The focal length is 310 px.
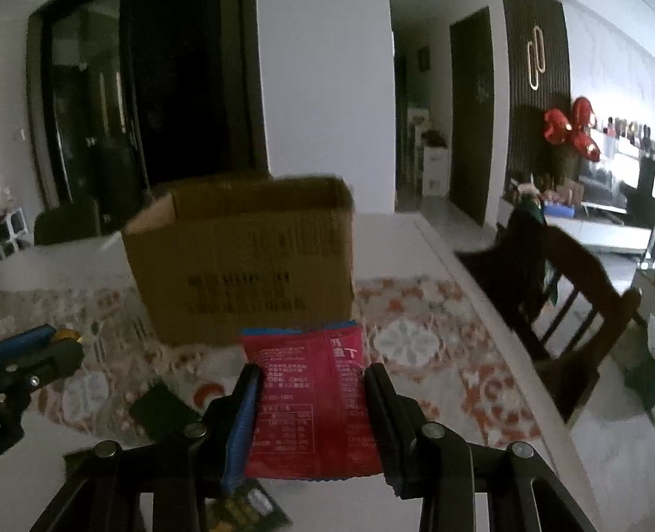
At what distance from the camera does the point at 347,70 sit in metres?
1.187

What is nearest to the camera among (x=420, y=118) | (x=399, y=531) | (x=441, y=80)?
(x=399, y=531)

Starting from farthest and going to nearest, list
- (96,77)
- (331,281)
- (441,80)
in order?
1. (441,80)
2. (96,77)
3. (331,281)

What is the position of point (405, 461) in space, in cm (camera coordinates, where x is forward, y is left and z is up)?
(6.3, -1.9, -4.6)

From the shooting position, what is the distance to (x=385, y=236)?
590 mm

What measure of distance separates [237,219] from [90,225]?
79.4 centimetres

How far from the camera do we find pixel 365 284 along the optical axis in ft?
1.443

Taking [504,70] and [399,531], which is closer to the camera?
[399,531]

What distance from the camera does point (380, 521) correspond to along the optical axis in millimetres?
160

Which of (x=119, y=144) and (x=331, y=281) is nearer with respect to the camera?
(x=331, y=281)

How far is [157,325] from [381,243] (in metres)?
0.397

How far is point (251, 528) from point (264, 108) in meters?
1.431

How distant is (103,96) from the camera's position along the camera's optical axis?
48.48 inches

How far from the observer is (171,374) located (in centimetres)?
29.0

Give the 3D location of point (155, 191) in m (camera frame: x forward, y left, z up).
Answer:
(0.726, 0.453, 0.206)

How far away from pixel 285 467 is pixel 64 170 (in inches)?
86.39

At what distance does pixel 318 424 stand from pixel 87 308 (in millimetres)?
499

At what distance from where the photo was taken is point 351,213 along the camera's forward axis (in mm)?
265

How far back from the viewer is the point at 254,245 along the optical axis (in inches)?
10.62

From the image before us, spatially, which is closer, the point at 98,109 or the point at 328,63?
the point at 328,63

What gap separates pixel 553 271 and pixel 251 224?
0.551m

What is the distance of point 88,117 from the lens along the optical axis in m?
1.277

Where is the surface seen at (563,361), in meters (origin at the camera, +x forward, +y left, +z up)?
(0.322, -0.327, -0.123)
